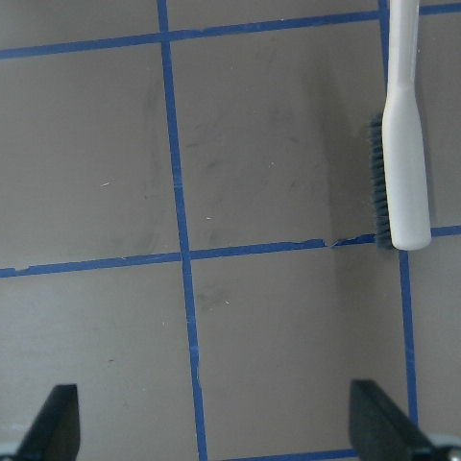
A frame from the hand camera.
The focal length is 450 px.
how far left-right is the brush relative to the hand
Measure in millimeters. right 194
How much does the wrist need to advance for the fingertips to be even with the brush (millimeters)? 278
Vertical misalignment, gripper frame, to the brush: how much and which way (millimeters)? up 109
